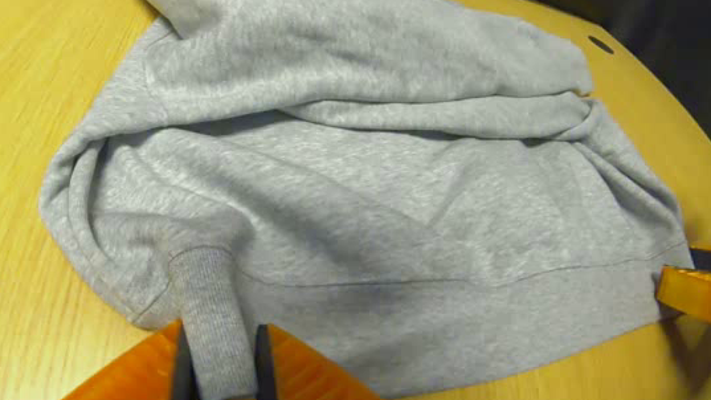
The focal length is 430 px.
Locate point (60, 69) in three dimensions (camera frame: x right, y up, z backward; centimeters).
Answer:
(-17.3, 8.9, -19.7)

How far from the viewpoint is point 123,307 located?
0.129 meters

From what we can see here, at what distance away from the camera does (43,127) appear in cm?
16.7

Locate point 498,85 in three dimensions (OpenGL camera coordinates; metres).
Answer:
(0.100, 0.082, -0.265)

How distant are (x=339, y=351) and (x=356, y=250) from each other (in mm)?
46

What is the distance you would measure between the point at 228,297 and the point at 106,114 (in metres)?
0.110

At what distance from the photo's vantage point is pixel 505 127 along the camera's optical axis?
0.824ft

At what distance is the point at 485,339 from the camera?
0.546 ft

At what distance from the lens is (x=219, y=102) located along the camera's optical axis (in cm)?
18.9

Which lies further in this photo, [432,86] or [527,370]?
[432,86]

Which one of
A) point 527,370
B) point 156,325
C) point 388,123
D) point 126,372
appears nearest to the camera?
point 126,372

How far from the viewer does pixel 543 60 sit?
330 millimetres

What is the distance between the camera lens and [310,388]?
0.342 feet

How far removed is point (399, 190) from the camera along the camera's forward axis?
203 mm

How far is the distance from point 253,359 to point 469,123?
0.187 meters

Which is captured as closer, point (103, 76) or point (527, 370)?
point (527, 370)

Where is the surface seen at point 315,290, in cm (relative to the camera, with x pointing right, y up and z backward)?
(-1.4, -3.9, -15.9)

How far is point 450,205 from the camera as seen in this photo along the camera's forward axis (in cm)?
20.3

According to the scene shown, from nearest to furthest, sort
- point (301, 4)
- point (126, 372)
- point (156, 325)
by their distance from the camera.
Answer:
point (126, 372), point (156, 325), point (301, 4)

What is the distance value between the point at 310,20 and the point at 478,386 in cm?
20.9

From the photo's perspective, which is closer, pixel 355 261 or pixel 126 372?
pixel 126 372

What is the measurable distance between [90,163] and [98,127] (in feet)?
0.063

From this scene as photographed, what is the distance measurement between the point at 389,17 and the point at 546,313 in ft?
0.643
